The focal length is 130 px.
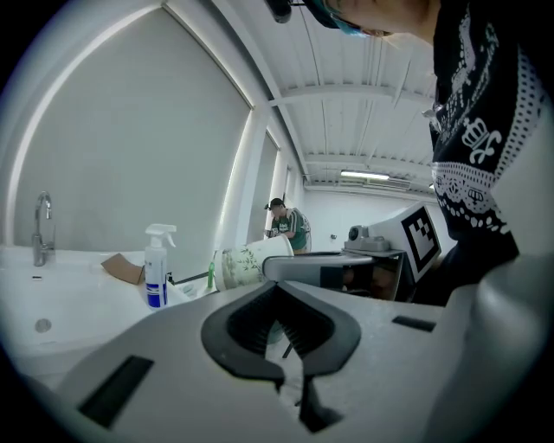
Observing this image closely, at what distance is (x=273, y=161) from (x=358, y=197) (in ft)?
9.67

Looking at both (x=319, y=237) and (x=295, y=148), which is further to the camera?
(x=319, y=237)

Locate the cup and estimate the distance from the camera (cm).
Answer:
(252, 264), 12.5 cm

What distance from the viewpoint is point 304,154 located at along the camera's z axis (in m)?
3.01

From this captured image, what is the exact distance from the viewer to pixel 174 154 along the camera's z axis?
74.9 centimetres

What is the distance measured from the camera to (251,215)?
184.4 cm

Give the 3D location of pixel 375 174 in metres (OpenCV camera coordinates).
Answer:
(2.271, -1.035, 2.495)

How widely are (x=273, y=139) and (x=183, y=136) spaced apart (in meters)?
1.77

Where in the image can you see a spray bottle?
[157, 271]

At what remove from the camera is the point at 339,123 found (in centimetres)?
189.3

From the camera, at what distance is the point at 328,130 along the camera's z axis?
7.004ft

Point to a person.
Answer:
(290, 226)

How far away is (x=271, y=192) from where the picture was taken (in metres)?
2.40

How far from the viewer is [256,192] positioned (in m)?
1.90

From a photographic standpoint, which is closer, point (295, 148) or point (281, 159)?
point (281, 159)

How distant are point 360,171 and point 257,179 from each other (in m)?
2.48

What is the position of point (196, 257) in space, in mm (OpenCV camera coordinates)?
(-739, 352, 1067)

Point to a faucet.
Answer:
(39, 248)

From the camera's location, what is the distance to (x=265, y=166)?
2068mm

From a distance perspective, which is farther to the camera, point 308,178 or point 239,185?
point 308,178

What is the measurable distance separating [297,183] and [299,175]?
31.7cm
